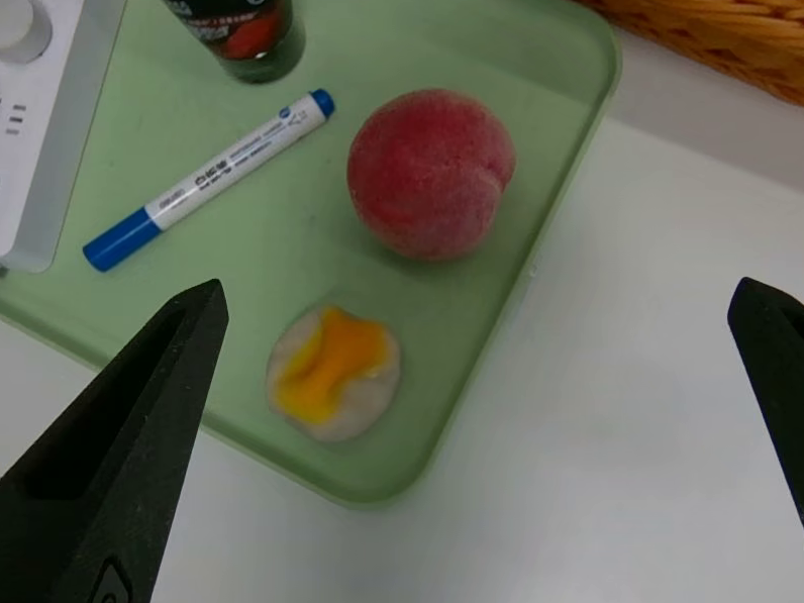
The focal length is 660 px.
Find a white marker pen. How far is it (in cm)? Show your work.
Pixel: (304, 115)
Edges: (89, 261), (330, 97)
Span in pixels = √((330 - 89)² + (261 - 97)²) = 292 px
Physical span ≈ 14.5 cm
Distance from the camera = focal length · physical span / span in pixels = 660 · 14.5 / 292 = 32.8 cm
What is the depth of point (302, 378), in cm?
27.2
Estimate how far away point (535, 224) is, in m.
0.32
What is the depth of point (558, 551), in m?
0.30
